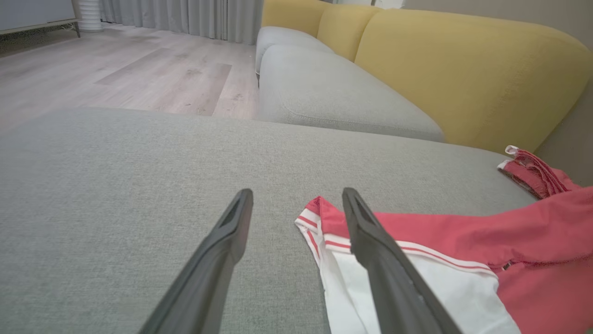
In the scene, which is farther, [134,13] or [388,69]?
[134,13]

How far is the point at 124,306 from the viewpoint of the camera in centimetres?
15.1

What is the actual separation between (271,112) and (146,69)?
150.6cm

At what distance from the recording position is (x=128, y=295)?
0.515 feet

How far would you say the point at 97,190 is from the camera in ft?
0.722

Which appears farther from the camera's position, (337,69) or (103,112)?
(337,69)

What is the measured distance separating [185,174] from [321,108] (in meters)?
0.451

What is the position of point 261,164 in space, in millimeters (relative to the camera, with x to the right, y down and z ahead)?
(-46, -16, 297)

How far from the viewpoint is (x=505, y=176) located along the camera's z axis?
421mm

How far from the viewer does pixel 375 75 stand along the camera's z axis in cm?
125.8

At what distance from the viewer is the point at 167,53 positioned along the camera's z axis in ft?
6.768

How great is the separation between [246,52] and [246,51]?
6.3 centimetres

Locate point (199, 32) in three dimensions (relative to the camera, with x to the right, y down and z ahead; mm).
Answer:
(-1343, -1995, 3070)

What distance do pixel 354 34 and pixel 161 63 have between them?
4.965 feet

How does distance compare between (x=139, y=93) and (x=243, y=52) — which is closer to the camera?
(x=139, y=93)

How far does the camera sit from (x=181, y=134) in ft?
1.086

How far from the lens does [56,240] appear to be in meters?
0.175

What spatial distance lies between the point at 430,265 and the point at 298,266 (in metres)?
0.125

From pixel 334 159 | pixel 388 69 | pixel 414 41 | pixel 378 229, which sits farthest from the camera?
pixel 388 69

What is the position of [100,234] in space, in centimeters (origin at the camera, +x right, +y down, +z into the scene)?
(-16.7, 4.9, 18.6)

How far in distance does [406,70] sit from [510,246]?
0.965 metres

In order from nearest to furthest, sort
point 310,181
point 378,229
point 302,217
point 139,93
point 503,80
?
point 378,229 < point 302,217 < point 310,181 < point 503,80 < point 139,93

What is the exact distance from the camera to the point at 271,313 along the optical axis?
0.166 meters
